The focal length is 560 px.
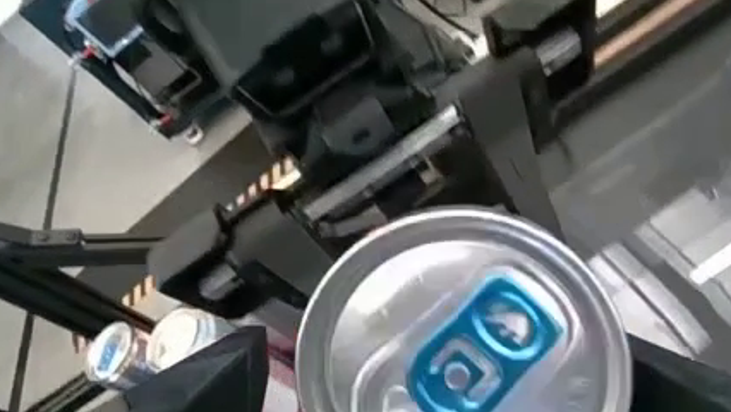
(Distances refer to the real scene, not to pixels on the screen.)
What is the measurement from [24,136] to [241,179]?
2.477 meters

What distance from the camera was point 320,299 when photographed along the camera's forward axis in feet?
0.319

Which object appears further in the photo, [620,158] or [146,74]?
[146,74]

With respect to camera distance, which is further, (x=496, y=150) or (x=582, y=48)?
(x=582, y=48)

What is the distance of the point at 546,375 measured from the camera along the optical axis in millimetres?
89

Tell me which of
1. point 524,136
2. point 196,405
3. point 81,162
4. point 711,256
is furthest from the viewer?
point 81,162

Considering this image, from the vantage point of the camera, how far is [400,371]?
0.308 feet

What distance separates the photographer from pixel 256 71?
16.1cm

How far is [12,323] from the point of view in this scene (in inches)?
109.94

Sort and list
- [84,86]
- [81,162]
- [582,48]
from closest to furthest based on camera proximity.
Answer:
[582,48] → [81,162] → [84,86]

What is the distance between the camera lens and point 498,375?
3.49 inches

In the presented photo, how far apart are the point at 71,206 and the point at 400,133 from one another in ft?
10.648

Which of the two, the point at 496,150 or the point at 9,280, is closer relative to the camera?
the point at 496,150

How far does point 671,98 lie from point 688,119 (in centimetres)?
6.7

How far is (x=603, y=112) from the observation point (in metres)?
0.495

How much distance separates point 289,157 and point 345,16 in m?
0.058

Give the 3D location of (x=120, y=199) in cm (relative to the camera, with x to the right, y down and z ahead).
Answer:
(-119.5, -2.6, 274.2)

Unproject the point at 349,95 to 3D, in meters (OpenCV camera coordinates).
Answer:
(-0.005, -0.036, 0.186)

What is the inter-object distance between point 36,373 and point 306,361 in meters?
2.813

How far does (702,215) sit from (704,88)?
0.297ft

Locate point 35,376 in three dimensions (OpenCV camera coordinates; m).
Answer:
(-1.445, 0.748, 2.390)

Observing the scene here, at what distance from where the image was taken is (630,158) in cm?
44.0

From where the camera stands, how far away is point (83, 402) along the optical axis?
639mm
